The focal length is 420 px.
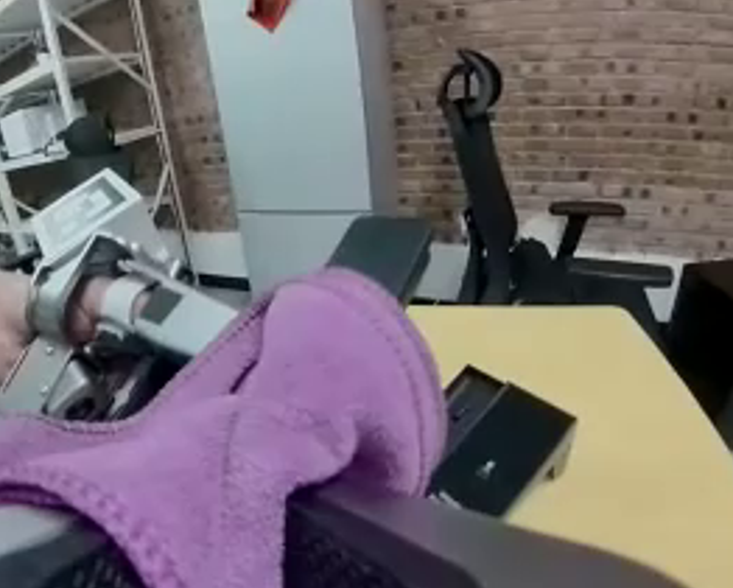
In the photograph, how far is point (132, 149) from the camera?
2.065 metres

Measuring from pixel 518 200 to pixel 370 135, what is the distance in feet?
2.452

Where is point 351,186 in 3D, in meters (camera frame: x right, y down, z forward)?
(-0.039, -0.326, 1.286)

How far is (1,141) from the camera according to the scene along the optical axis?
1712 millimetres

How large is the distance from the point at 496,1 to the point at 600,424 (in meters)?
1.518

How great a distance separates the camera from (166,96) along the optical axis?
74.69 inches

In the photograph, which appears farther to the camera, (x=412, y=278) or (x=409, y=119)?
(x=409, y=119)

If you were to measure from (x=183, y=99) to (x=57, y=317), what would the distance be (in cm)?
212.1

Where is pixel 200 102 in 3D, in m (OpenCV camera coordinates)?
(-0.781, -0.964, 1.868)

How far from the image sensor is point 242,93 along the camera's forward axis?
1.215 m

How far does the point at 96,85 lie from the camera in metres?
1.918

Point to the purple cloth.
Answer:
[247, 427]

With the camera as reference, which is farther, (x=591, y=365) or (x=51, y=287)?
(x=591, y=365)

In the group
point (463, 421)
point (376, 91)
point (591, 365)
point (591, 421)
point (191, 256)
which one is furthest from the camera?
point (191, 256)

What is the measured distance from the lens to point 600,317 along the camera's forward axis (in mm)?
666

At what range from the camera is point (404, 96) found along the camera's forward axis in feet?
5.415

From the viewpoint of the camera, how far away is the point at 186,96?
1.872 metres

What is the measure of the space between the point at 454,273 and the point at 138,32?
1.914m
